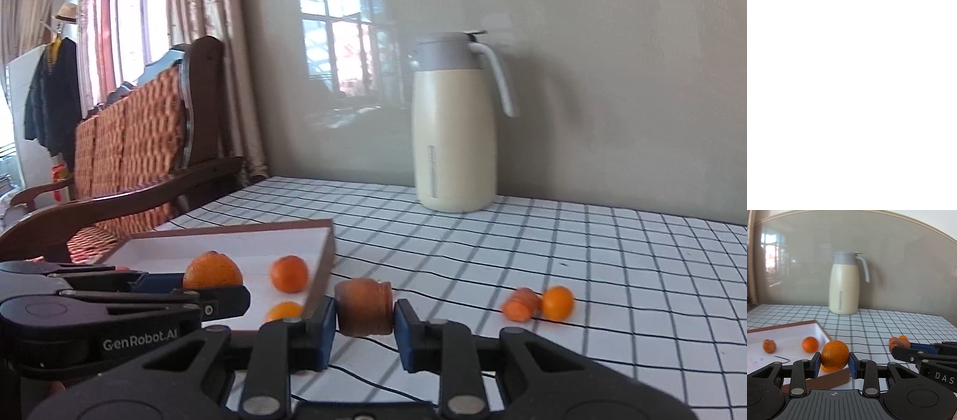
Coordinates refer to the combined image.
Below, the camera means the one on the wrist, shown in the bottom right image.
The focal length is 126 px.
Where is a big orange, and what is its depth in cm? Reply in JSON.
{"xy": [835, 355], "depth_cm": 13.2}
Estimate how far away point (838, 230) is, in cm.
51.2
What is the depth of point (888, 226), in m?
0.470
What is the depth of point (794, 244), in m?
0.558
